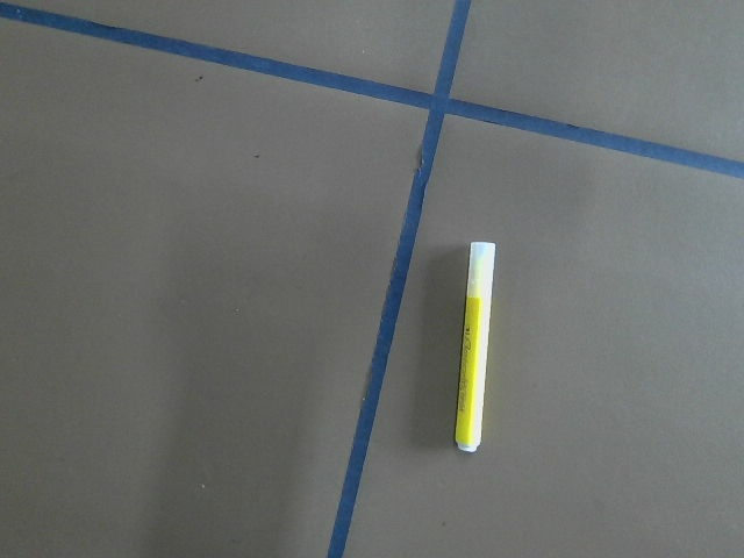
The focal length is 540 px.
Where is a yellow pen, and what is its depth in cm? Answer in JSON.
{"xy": [469, 424], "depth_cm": 34.3}
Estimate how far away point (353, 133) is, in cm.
35.9
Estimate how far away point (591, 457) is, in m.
0.352
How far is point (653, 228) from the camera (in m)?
0.355
